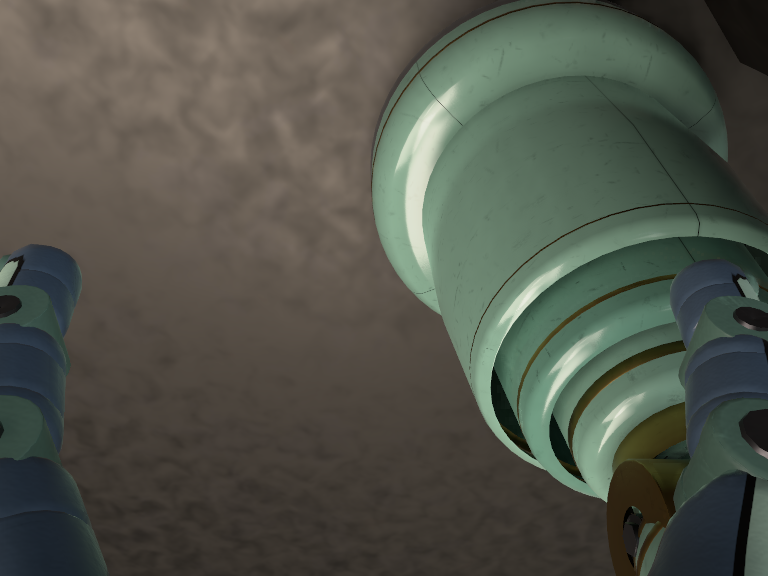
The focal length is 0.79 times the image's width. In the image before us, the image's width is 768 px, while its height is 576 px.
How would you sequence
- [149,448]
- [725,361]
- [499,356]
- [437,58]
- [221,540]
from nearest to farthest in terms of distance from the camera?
1. [725,361]
2. [499,356]
3. [437,58]
4. [149,448]
5. [221,540]

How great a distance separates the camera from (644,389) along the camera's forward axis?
16.84 inches

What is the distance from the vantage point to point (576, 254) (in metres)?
0.469

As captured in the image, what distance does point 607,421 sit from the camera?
17.37 inches

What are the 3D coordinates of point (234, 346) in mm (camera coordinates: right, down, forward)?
(-279, 109, 1138)

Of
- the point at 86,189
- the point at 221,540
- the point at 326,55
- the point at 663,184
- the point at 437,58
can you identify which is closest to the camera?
the point at 663,184

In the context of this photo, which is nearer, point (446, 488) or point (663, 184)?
point (663, 184)

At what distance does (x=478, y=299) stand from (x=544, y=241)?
0.081m

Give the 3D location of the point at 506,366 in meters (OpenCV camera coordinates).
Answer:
(0.109, 0.070, 0.541)

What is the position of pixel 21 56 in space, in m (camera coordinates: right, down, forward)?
(-0.503, -0.321, 0.844)

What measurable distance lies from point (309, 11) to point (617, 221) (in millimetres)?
553

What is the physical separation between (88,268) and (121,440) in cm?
42.4

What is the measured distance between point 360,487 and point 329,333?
44.3cm

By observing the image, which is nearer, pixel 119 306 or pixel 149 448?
pixel 119 306

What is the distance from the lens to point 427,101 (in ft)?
2.392

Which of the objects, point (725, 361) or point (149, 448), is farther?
point (149, 448)

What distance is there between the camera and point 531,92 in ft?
2.240

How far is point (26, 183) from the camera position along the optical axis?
3.112 ft

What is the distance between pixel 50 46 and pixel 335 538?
118.5cm

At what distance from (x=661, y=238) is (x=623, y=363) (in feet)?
0.325

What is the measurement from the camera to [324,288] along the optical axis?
42.14 inches

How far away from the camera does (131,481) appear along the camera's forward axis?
1.342 metres

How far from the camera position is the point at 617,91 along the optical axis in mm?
659
